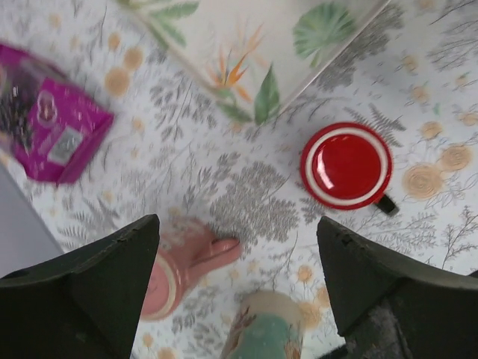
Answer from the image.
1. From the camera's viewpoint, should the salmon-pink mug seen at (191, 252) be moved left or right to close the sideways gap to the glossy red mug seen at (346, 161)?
Right
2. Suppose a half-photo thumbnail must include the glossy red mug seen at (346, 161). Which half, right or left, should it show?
Right
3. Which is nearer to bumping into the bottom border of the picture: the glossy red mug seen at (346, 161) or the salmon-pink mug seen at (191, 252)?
The salmon-pink mug
